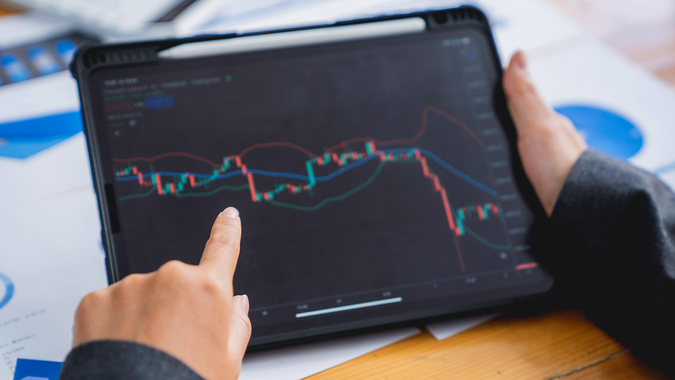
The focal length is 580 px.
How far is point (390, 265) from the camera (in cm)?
32.1
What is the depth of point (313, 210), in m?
0.323
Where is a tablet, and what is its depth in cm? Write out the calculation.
Position in the image: (318, 166)
Opposite edges: (85, 129), (538, 203)
Size in pixels = √((538 − 85)² + (203 − 129)²) = 459 px
Actual size ≈ 26.0 cm
Depth = focal length × actual size ÷ size in pixels = 580 × 26.0 ÷ 459 = 32.9 cm
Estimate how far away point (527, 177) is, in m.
0.351
